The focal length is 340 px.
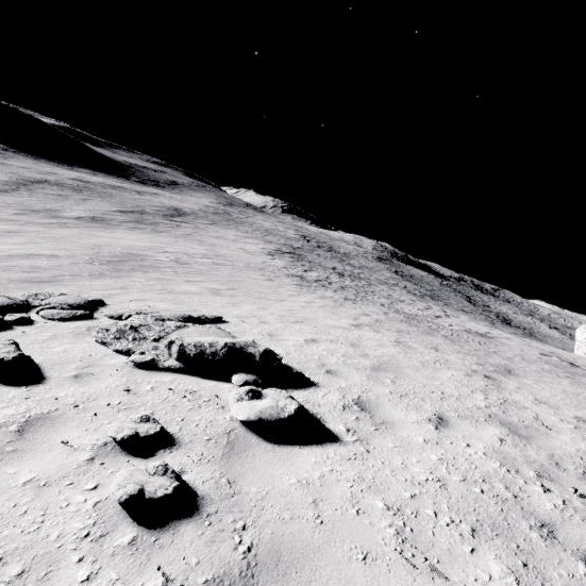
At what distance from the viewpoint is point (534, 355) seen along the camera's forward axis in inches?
558

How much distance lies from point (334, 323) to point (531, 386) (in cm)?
571

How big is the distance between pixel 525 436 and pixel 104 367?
21.0 feet

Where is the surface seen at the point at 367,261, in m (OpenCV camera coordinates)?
(15.64, -6.81, 73.03)

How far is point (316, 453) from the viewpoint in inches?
148

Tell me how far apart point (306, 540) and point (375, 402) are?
300 cm

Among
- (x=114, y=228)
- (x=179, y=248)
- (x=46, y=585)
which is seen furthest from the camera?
(x=114, y=228)

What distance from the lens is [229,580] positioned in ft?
7.24

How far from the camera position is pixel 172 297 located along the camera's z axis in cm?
1221

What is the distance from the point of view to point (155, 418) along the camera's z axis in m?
4.04

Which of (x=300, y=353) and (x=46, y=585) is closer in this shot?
(x=46, y=585)

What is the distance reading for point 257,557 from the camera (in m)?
2.40

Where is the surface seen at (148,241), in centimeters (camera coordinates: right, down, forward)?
(-1237, -436, 2843)

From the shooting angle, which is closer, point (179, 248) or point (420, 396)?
point (420, 396)

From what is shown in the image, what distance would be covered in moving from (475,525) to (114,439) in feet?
11.5

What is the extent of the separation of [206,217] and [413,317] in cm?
4689

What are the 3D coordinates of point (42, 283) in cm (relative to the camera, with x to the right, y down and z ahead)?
(-885, -34, 1159)

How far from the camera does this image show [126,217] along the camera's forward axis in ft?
126

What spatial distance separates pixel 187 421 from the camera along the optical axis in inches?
160

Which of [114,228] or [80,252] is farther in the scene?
[114,228]

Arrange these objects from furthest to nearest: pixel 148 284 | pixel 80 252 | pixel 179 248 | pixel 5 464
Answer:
pixel 179 248, pixel 80 252, pixel 148 284, pixel 5 464

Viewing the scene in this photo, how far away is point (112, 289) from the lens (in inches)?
470

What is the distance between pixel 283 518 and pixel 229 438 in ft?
4.06
